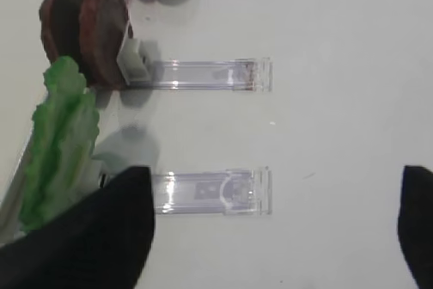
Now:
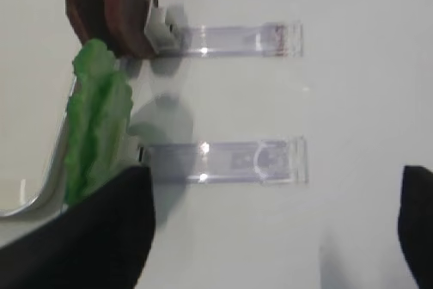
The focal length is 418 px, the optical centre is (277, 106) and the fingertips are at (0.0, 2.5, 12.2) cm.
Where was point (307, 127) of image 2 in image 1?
[272, 158]
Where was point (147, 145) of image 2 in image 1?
[109, 173]
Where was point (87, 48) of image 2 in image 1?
[58, 63]
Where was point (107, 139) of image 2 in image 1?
[70, 157]
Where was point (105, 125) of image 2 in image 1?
[69, 140]
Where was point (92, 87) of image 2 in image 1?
[60, 101]
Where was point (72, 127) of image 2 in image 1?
[37, 136]
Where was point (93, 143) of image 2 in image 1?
[56, 156]
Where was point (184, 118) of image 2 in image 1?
[149, 148]
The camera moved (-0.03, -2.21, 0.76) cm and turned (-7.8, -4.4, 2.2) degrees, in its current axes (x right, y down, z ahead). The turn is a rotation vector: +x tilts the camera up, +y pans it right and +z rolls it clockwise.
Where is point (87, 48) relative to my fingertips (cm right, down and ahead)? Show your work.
Match in image 1: (58, 63)
Lens distortion: small
Without the rotation = (58, 63) rotated by (7.8, 4.4, -2.2) degrees = (91, 15)
Disparity in y = 15 - 48 = -33 px
Pixels from centre = 15 - 106 = -91 px
Depth = (focal length * move down - pixels from centre * move ahead) / disparity = (418 * (-2.21) - (-91) * 0.76) / (-33) = (-923.78 - (-69.16)) / (-33) = -854.62 / (-33) = 25.9 cm
Right of the camera = (x - centre x) * depth / focal length = (87 - 277) * 25.9 / 418 = -11.8 cm
Down from the camera = (y - centre y) * depth / focal length = (48 - 106) * 25.9 / 418 = -3.6 cm
From the fingertips = (right, down, depth) - fingertips = (-11.8, -3.6, 25.9) - (0.0, 2.5, 12.2) = (-11.8, -6.1, 13.7) cm
Would closing now pinch that exact spot? no
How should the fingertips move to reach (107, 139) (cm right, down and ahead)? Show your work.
Match in image 1: (70, 157)
Lens distortion: small
Without the rotation = (70, 157) rotated by (7.8, 4.4, -2.2) degrees = (111, 106)
Disparity in y = 106 - 139 = -33 px
Pixels from centre = 106 - 106 = 0 px
Depth = (focal length * move down - pixels from centre * move ahead) / disparity = (418 * (-2.21) - 0 * 0.76) / (-33) = (-923.78 - 0) / (-33) = -923.78 / (-33) = 28.0 cm
Right of the camera = (x - centre x) * depth / focal length = (107 - 277) * 28.0 / 418 = -11.4 cm
Down from the camera = (y - centre y) * depth / focal length = (139 - 106) * 28.0 / 418 = 2.2 cm
From the fingertips = (right, down, depth) - fingertips = (-11.4, 2.2, 28.0) - (0.0, 2.5, 12.2) = (-11.4, -0.3, 15.8) cm
Would closing now pinch that exact spot? no
